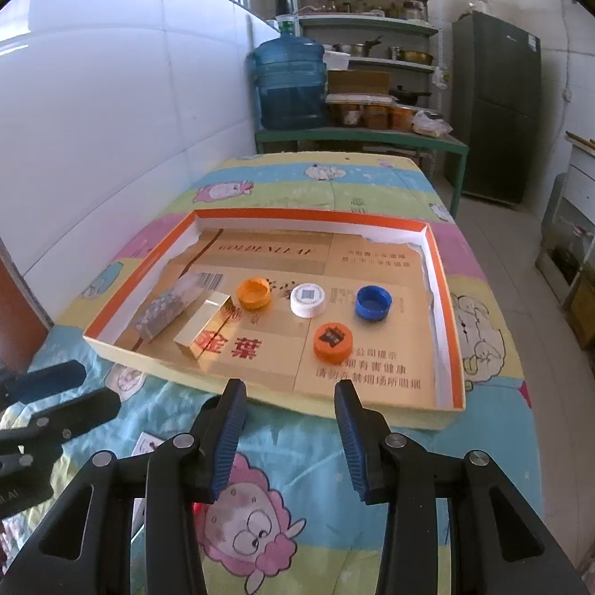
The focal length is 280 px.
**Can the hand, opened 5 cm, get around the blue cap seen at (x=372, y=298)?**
Yes

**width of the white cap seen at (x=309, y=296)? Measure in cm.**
2.9 cm

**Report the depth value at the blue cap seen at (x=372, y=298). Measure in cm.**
23.9 cm

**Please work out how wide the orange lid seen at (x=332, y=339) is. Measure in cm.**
2.8 cm

